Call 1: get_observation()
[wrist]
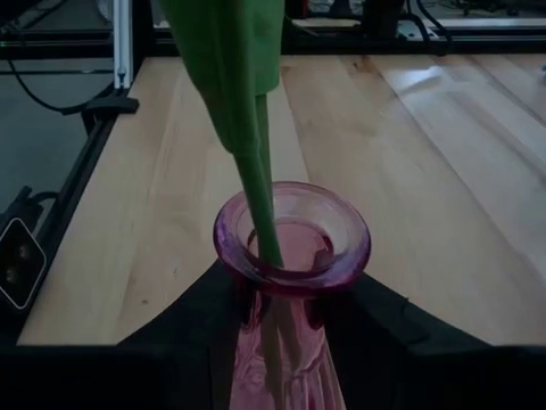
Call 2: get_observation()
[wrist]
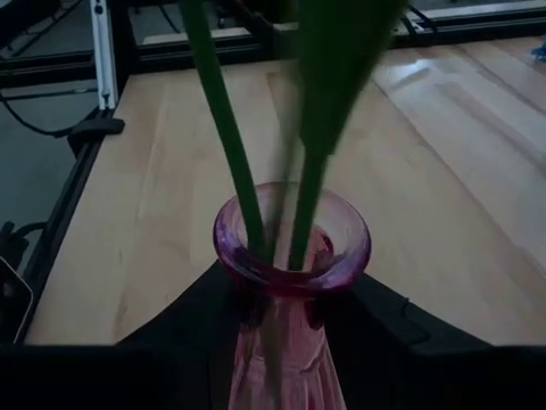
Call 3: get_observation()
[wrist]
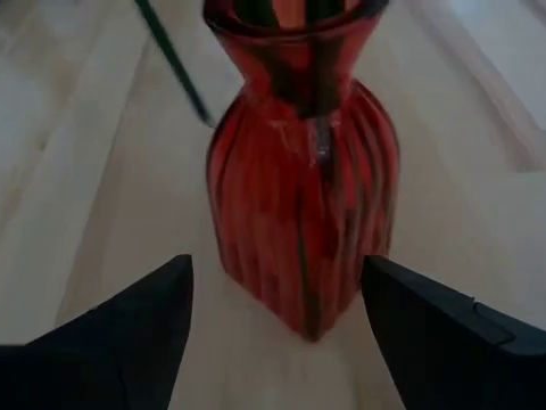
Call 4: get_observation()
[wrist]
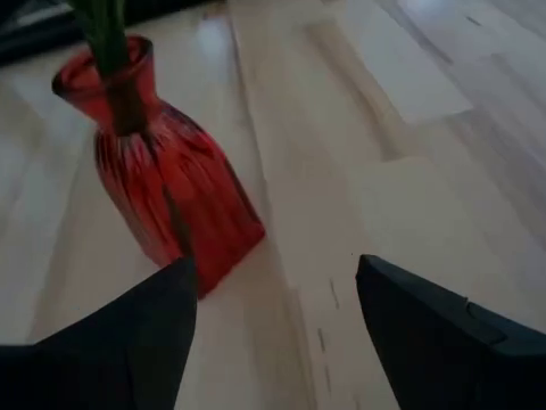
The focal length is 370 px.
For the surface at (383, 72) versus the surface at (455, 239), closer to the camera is the surface at (455, 239).
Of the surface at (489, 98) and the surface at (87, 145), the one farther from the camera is the surface at (87, 145).
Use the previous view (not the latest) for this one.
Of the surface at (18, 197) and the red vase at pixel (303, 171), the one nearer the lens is the red vase at pixel (303, 171).
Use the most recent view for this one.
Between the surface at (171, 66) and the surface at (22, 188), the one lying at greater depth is the surface at (171, 66).
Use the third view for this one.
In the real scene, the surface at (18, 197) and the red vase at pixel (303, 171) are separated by 7.1 inches, point to point.
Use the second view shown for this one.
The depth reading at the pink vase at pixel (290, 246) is 3.6 inches.
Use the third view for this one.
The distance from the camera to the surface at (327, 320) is 5.3 inches.
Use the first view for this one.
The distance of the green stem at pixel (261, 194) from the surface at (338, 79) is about 17.9 inches.
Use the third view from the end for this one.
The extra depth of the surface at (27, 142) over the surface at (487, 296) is 66.8 inches.
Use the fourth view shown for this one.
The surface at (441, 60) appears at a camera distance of 10.6 inches.
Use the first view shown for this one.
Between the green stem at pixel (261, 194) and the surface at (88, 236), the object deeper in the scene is the surface at (88, 236).
